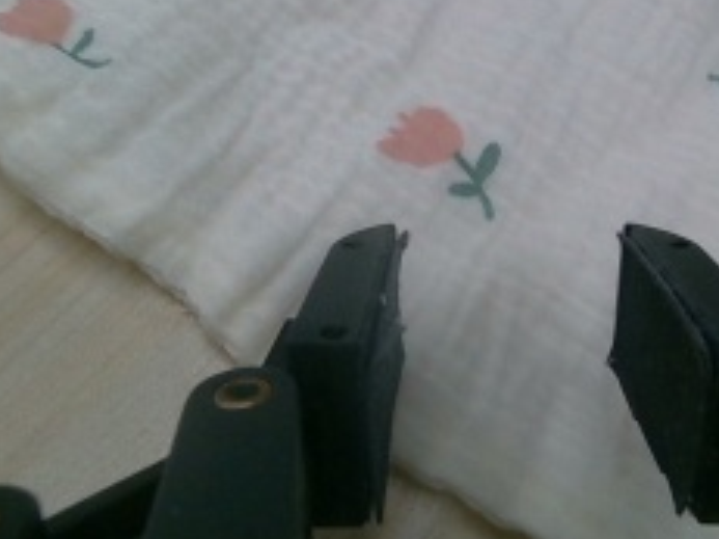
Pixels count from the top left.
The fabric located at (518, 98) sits 5.9 in from the camera.
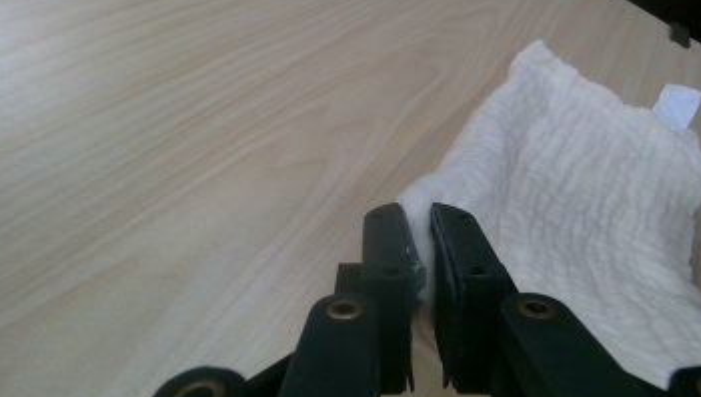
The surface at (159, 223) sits 6.5 in from the camera.
